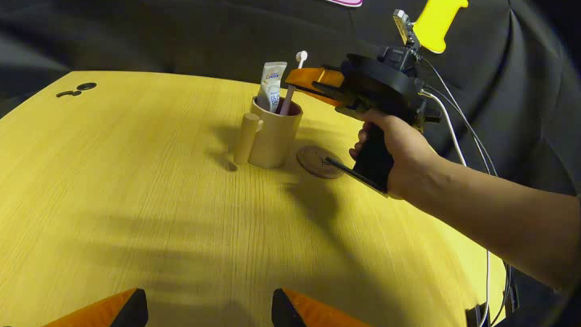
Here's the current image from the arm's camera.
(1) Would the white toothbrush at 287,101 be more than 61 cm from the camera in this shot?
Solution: No.
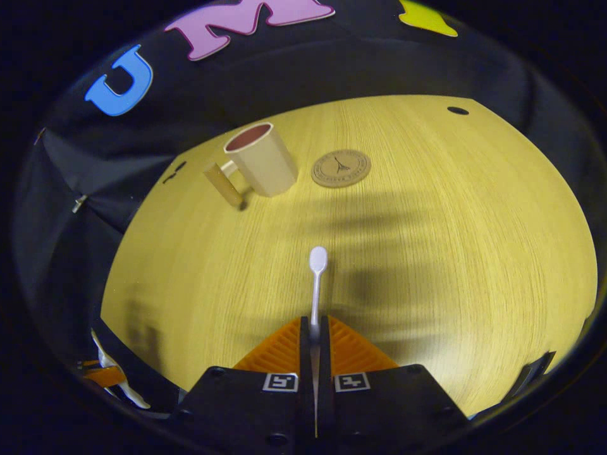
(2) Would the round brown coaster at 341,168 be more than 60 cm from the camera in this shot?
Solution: No.
